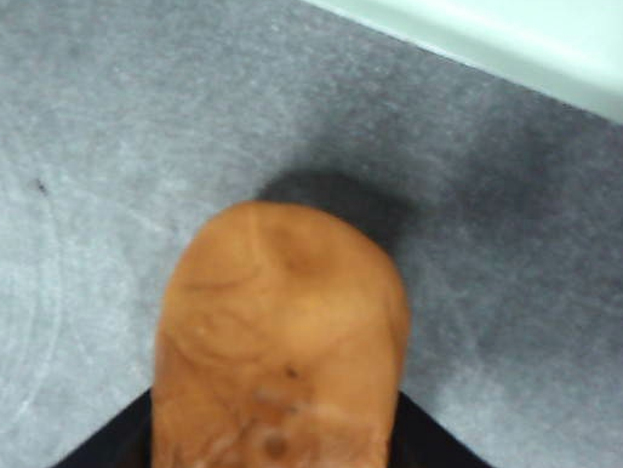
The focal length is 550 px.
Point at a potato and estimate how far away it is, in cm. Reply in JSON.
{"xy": [276, 365], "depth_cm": 8.9}
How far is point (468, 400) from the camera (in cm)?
13.1
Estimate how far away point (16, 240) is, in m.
0.151
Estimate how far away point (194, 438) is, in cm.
8.9
